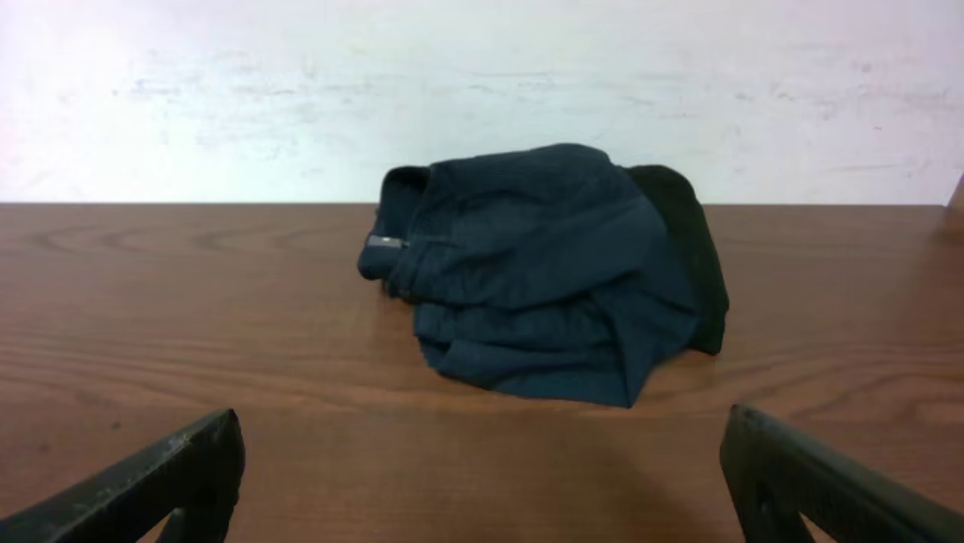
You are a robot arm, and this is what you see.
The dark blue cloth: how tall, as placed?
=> 3.5 inches
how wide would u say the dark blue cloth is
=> 10.1 inches
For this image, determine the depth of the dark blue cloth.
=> 14.5 inches
